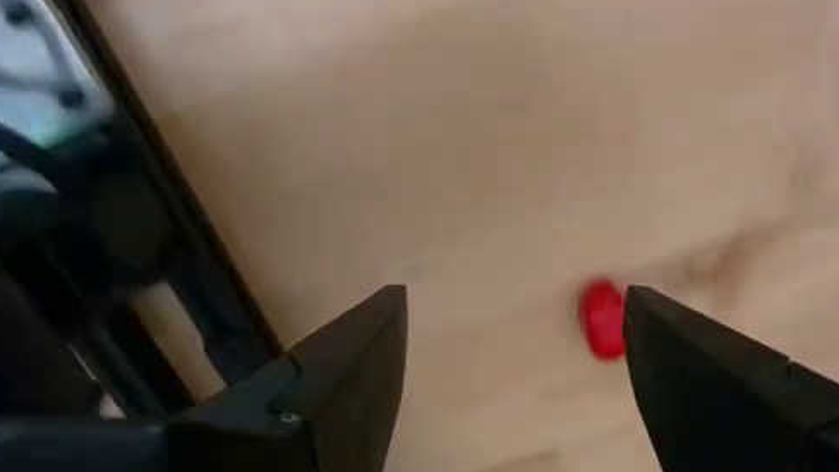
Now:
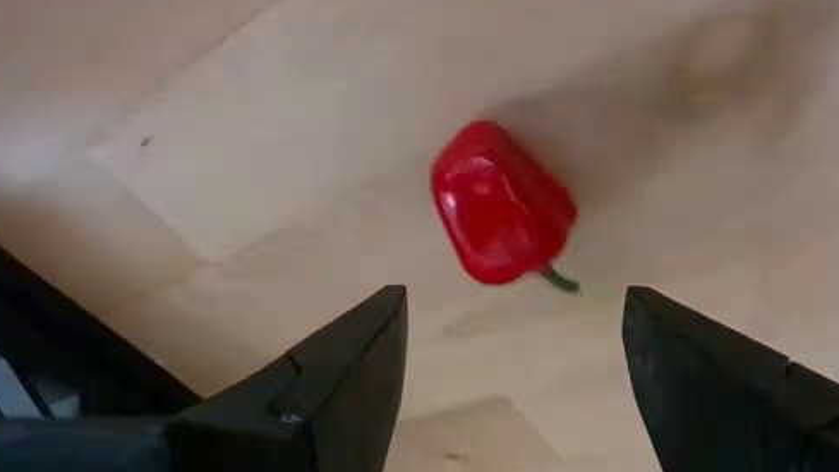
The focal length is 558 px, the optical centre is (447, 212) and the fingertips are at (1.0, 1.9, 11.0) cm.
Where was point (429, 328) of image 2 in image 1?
[528, 392]
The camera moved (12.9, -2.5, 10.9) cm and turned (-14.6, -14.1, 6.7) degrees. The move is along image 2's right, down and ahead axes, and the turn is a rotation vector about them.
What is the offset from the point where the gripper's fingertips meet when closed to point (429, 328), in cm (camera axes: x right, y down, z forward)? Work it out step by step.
Match in image 1: (528, 392)
Lens distortion: small
Without the rotation = (528, 392) rotated by (14.6, 14.1, -6.7) degrees = (683, 232)
Parallax in x = 683 - 429 = 254 px
Pixels from centre = 683 - 447 = 236 px
Depth = (focal length × move right - pixels from centre × move ahead) / parallax = (558 × 12.9 - 236 × 10.9) / 254 = (7198.2 - 2572.4) / 254 = 4625.8 / 254 = 18.2 cm
Right of the camera = (x - centre x) × depth / focal length = (429 - 447) × 18.2 / 558 = -0.6 cm
Down from the camera = (y - centre y) × depth / focal length = (328 - 212) × 18.2 / 558 = 3.8 cm
Offset = (right, down, depth) - fingertips = (-0.6, 3.8, 18.2) - (1.0, 1.9, 11.0) = (-1.6, 1.9, 7.2) cm
Between the fingers? no
